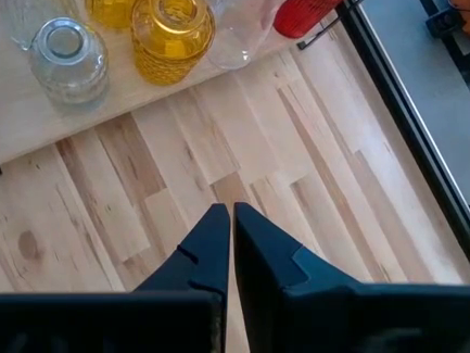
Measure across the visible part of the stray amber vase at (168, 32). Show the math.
Physical size ≈ 6.9 cm
Edge pixels: (131, 32), (214, 32)
Size in the image = 214 − 131 = 83 px
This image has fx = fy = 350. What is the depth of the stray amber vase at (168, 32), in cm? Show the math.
Distance = focal length × physical size / size in the image = 350 × 6.9 / 83 = 29.1 cm
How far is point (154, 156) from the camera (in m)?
0.400
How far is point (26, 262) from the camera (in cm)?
35.2
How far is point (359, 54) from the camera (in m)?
0.485
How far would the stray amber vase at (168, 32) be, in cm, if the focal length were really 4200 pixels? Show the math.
Distance = focal length × physical size / size in the image = 4200 × 6.9 / 83 = 349.2 cm
